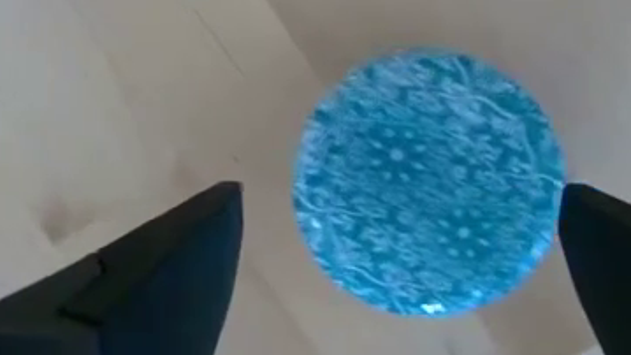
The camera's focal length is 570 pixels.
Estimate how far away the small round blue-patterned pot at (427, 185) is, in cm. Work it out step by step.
Actual size ≈ 5.9 cm
Opposite edges: (410, 316), (447, 51)
Size in the image = √((447 - 410)² + (316 - 51)²) = 268 px
Depth = focal length · actual size / size in the image = 570 · 5.9 / 268 = 12.5 cm
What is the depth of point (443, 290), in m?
0.127
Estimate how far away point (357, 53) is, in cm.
16.3
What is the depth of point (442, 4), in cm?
16.1
